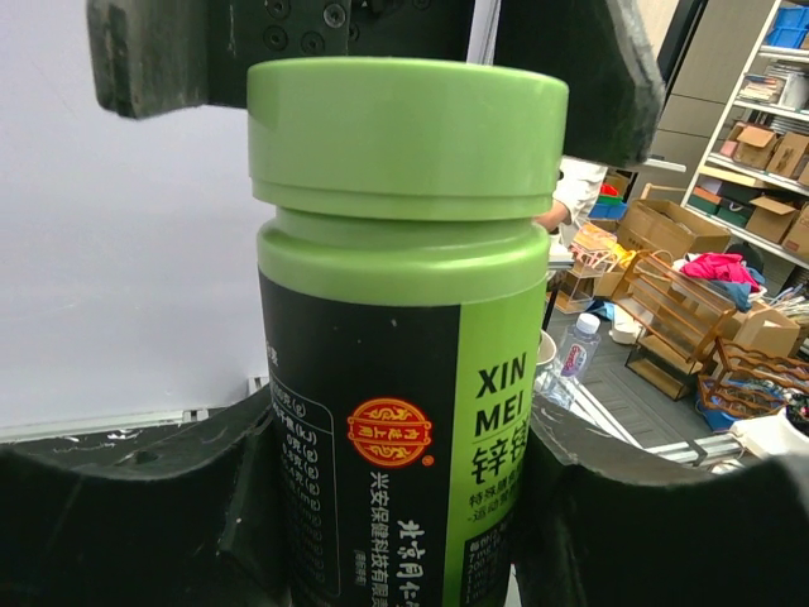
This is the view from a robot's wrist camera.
**What's the camera's distance to the green cap in centimetres? Round it. Don't use digits.**
Six centimetres

**Depth to the green bottle, please. Measure in centimetres. Round it. Don't use digits.**
Six centimetres

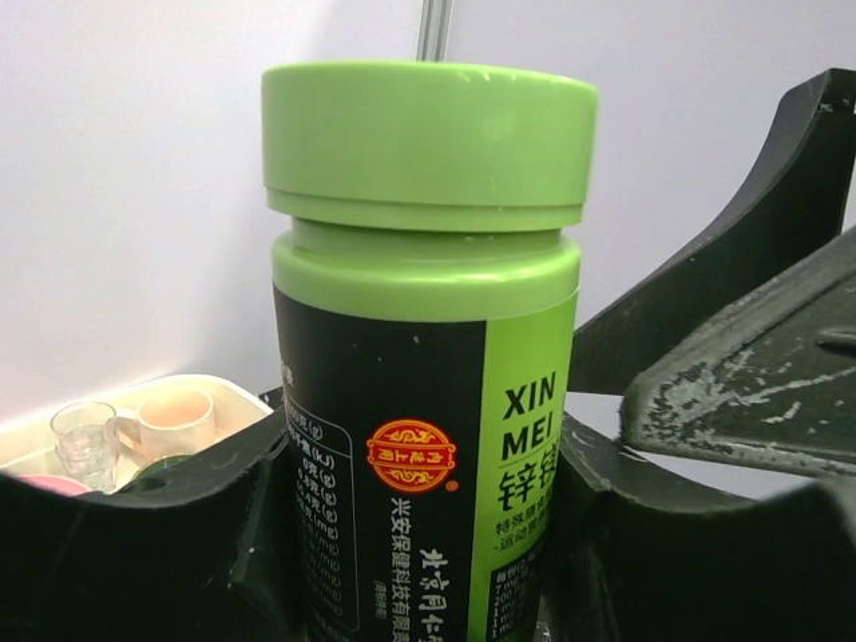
**What's the camera's distance to the green cap in centimetres? Round it. Don't use digits.**
Six centimetres

**Depth to the green pill bottle, please. Measure in centimetres. Round it. Don't use digits.**
Six centimetres

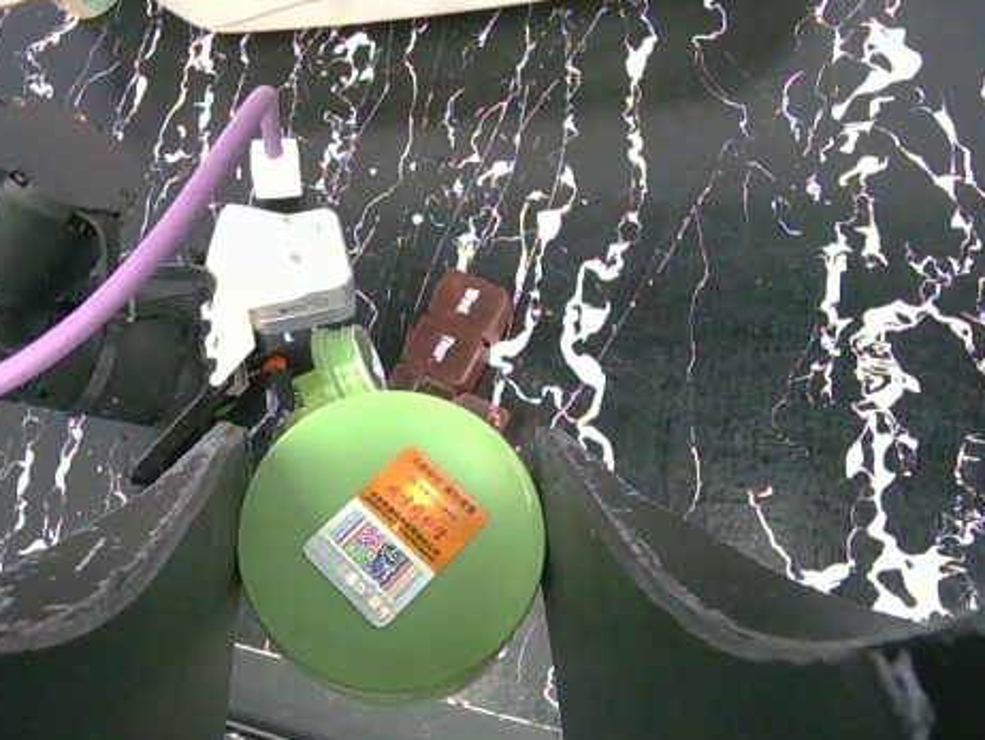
**What's the camera's distance to the round green lid at (393,621) in centimetres? Round it. Don't use digits.**
Twelve centimetres

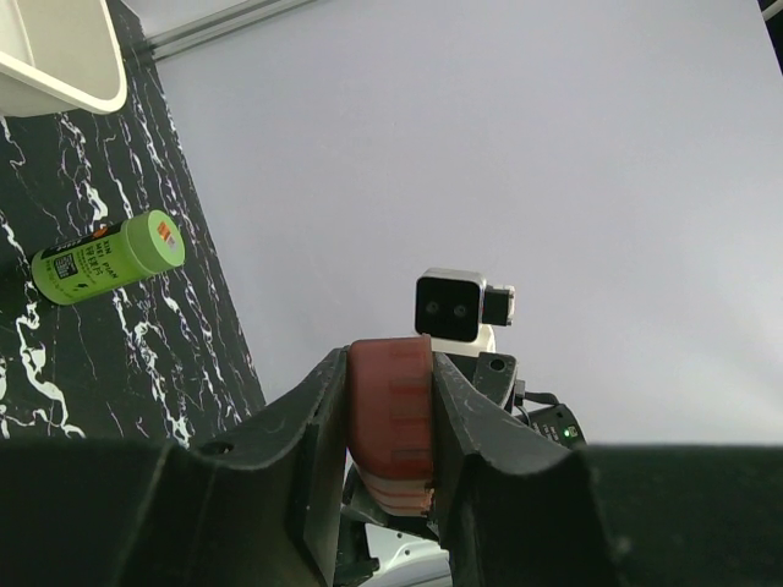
**What's the camera's distance to the green bottle in centimetres? Round it. Don't use digits.**
Thirty-seven centimetres

